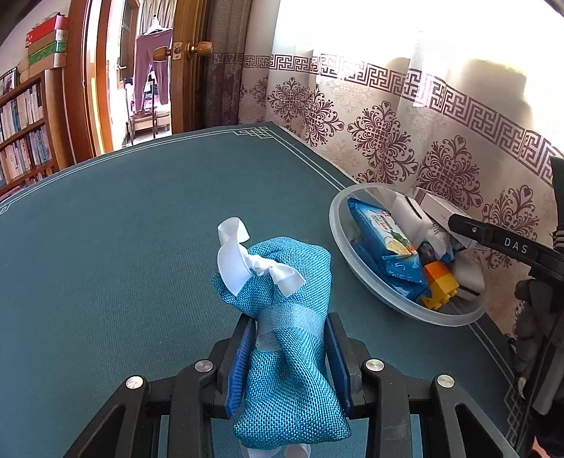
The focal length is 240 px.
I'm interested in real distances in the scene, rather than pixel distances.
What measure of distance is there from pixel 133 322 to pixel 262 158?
0.33 m

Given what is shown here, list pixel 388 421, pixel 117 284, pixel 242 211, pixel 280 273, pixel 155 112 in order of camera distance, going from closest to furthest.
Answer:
1. pixel 388 421
2. pixel 280 273
3. pixel 117 284
4. pixel 242 211
5. pixel 155 112

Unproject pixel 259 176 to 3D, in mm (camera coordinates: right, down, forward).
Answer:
(-34, -80, 359)

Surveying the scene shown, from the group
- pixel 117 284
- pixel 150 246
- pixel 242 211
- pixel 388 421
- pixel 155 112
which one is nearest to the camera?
pixel 388 421

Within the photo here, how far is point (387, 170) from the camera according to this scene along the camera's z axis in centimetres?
33.3

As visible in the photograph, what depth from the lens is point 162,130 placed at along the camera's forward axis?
2.82 meters

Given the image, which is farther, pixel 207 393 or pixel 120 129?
pixel 120 129

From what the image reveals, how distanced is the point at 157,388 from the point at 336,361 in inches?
2.66

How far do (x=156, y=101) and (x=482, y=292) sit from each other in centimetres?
323.5

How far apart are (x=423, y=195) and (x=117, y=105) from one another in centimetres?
308.6

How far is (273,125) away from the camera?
550 millimetres

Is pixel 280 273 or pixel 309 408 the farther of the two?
pixel 280 273

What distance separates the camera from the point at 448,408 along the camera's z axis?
42mm

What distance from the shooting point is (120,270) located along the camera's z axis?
0.20 meters

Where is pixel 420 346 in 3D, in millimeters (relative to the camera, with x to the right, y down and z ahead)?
(129, 106, 178)

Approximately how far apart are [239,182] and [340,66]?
11.42 inches

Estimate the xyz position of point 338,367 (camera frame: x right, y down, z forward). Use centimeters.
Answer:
(2.0, 4.9, 7.5)

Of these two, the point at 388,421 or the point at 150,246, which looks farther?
the point at 150,246

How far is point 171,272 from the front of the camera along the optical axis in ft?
0.69

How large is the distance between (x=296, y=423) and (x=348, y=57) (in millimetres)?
493

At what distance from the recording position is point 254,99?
78.9 cm

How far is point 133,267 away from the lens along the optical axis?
20.7cm

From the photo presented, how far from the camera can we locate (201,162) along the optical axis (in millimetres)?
377
